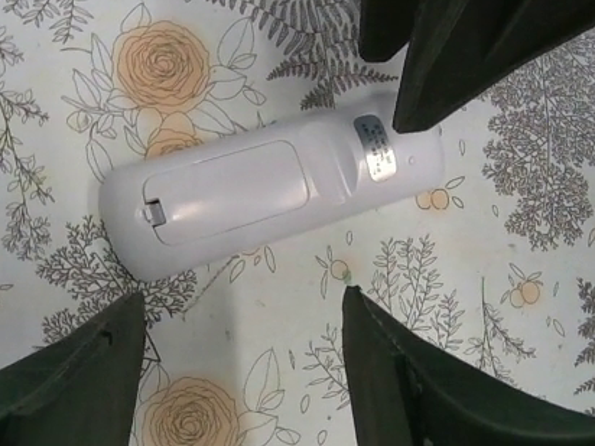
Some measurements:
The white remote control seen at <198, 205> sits 7.0 centimetres from the gripper's fingertips.
